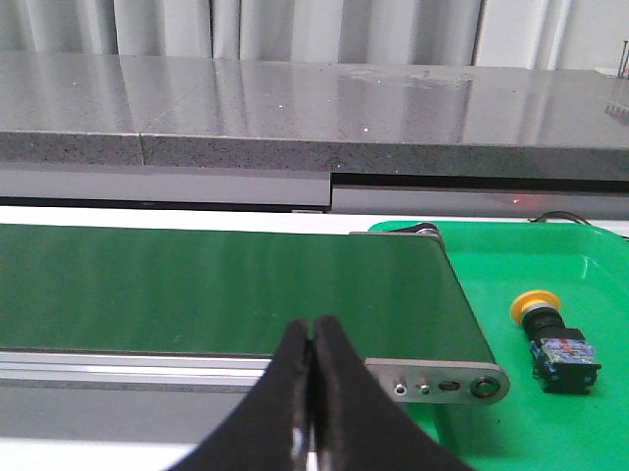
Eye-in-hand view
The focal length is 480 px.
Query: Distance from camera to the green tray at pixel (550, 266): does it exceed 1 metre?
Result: No
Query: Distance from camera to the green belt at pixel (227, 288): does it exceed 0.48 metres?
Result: No
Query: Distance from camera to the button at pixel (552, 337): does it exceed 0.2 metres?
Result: Yes
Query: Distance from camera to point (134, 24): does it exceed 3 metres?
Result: No
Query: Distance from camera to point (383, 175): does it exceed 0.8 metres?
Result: No
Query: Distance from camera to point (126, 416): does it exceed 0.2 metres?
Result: Yes
